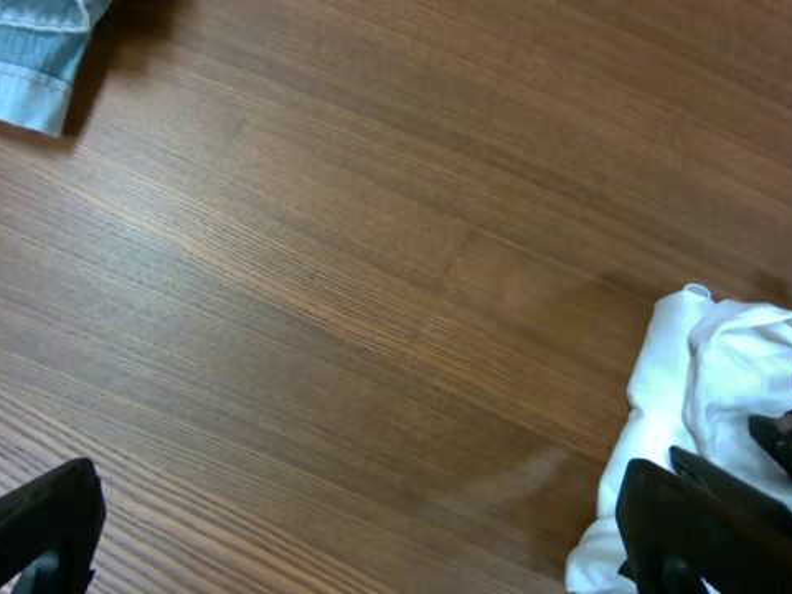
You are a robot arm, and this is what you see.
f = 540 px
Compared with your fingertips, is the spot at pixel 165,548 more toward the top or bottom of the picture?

bottom

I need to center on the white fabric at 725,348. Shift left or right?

right

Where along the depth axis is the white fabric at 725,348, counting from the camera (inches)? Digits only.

11.5

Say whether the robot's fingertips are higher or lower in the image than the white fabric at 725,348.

lower

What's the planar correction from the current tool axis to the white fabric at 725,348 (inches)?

7.8 right / 3.2 down

